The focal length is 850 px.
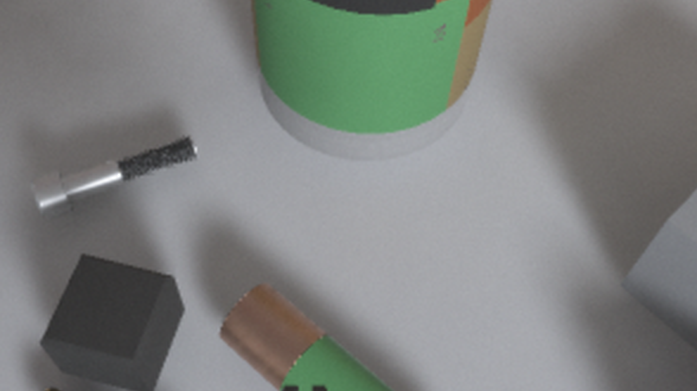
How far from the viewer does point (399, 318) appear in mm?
232

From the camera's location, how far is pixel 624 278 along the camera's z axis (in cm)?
23.9

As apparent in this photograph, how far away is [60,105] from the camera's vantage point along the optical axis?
0.263m

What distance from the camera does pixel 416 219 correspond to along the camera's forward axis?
24.7 centimetres

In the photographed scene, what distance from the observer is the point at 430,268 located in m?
0.239

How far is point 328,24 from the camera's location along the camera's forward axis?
0.672 ft

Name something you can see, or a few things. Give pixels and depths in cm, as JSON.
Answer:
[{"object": "cube", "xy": [114, 323], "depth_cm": 20.4}]

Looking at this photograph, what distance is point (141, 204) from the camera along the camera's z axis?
24.6 cm
